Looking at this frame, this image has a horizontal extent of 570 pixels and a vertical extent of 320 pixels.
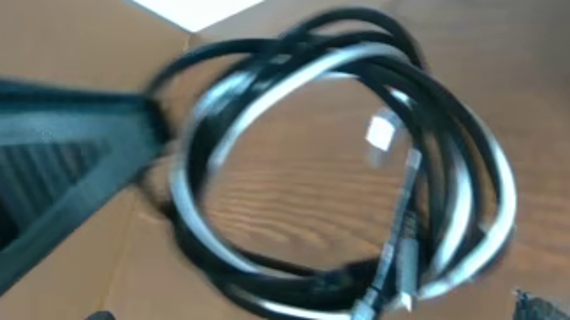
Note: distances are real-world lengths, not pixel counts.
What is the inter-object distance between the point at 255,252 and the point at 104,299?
1.353 feet

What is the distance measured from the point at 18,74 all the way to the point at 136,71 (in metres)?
0.185

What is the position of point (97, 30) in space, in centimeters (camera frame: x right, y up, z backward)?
(-30.8, 21.3, -94.8)

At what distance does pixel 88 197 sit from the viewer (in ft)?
0.565

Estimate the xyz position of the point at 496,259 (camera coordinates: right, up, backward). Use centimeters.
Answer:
(14.8, -6.9, -39.3)

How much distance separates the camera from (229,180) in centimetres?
73.4

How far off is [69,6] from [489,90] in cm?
72.3

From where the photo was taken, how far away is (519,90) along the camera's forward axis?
427mm

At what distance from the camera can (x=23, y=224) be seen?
0.571 feet

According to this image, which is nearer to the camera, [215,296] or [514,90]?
[514,90]

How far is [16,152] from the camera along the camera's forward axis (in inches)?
6.65

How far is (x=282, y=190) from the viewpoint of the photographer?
631 mm

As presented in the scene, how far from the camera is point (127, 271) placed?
887 mm

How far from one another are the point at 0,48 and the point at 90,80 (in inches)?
5.39

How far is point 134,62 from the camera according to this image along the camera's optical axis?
3.210ft

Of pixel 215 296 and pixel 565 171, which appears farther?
pixel 215 296

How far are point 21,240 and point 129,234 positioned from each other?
30.90 inches

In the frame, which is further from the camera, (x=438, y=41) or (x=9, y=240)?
(x=438, y=41)

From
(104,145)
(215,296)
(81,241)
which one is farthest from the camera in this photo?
(81,241)

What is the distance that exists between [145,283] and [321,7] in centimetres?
45.7

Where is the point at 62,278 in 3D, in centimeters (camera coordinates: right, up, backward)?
(-34.7, -18.6, -90.1)

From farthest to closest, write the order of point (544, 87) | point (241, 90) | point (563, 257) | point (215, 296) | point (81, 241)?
point (81, 241)
point (215, 296)
point (544, 87)
point (563, 257)
point (241, 90)

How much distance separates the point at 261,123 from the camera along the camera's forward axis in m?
0.723
